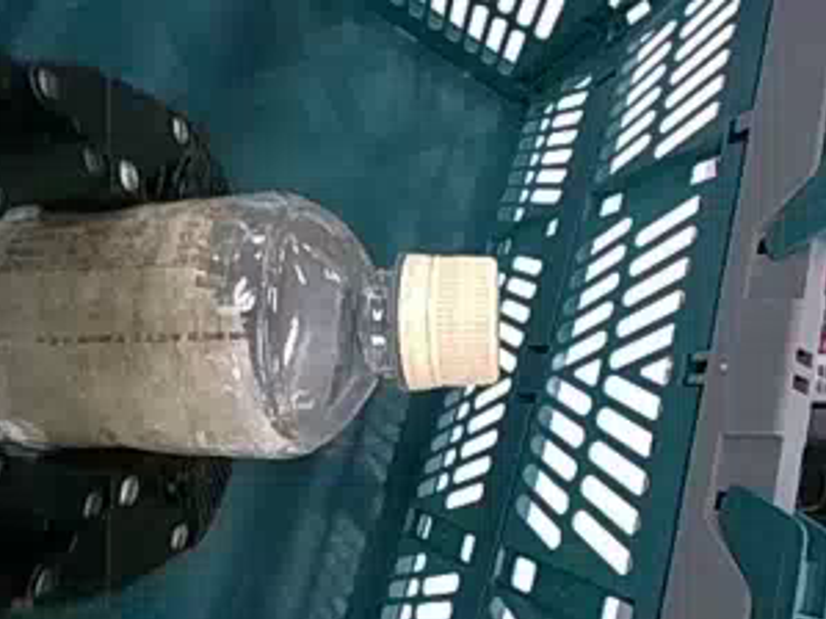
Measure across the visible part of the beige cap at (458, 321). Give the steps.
Real size ≈ 2.4 cm
Edges: (396, 321), (498, 321)
Size in the image = 498 − 396 = 102 px
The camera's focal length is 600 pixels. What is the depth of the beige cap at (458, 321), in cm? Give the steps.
Distance from the camera = focal length × real size ÷ size in the image = 600 × 2.4 ÷ 102 = 14.1 cm
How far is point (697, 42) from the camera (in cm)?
26.7
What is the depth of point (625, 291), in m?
0.251
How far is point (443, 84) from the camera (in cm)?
40.3
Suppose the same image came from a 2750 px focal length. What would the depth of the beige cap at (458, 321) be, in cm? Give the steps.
Distance from the camera = focal length × real size ÷ size in the image = 2750 × 2.4 ÷ 102 = 64.7 cm
